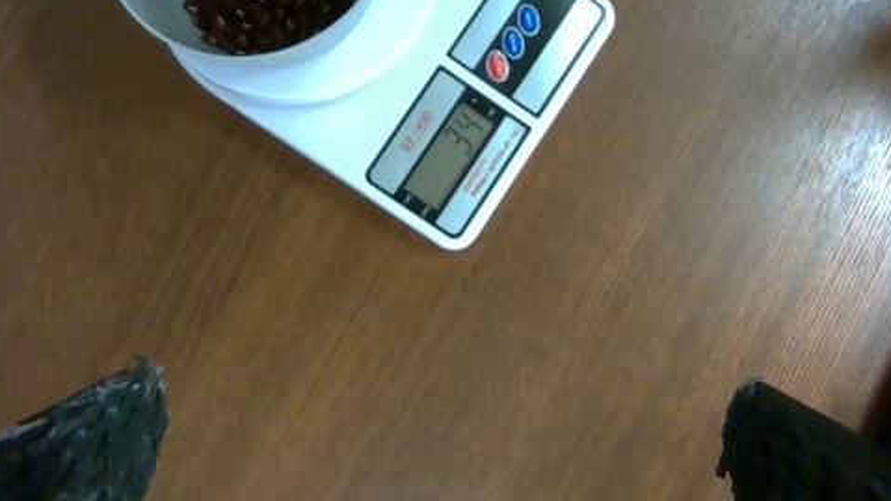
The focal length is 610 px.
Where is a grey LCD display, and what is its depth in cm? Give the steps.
Location: (467, 129)
Edges: (420, 199), (478, 113)
Span in pixels = sqrt((478 - 420)^2 + (199 - 113)^2) = 104 px
Actual span: about 5.2 cm
Distance = focal length * actual span / span in pixels = 610 * 5.2 / 104 = 30.5 cm
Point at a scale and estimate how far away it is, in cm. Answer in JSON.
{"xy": [419, 110], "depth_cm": 29.9}
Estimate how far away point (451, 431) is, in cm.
30.3
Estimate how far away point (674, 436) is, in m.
0.303
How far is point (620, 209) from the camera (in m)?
0.315
